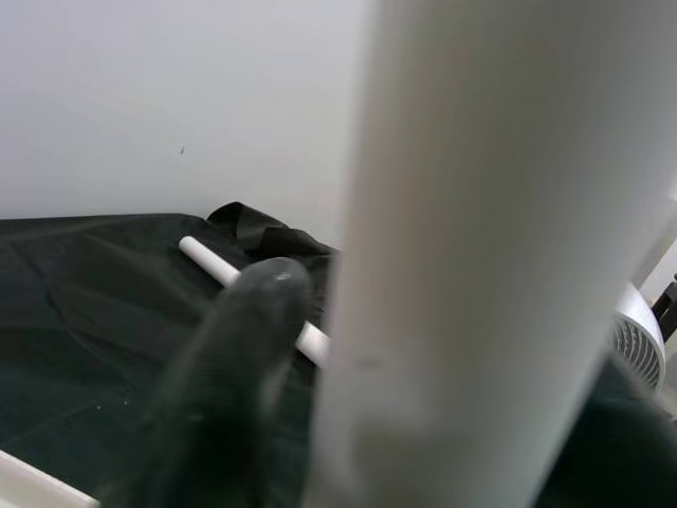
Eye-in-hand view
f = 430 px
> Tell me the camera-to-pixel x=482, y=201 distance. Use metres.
I'd estimate 0.050 m.
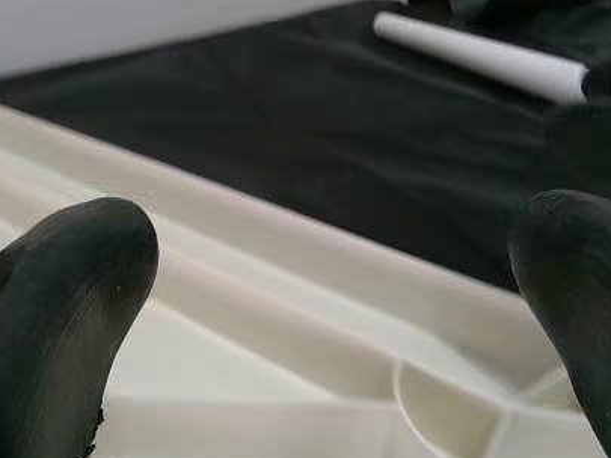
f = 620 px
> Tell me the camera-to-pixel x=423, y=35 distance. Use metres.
I'd estimate 0.571 m.
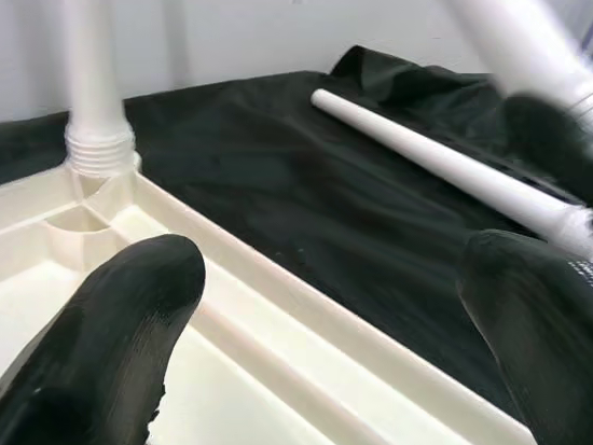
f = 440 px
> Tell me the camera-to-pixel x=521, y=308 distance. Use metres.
I'd estimate 0.075 m.
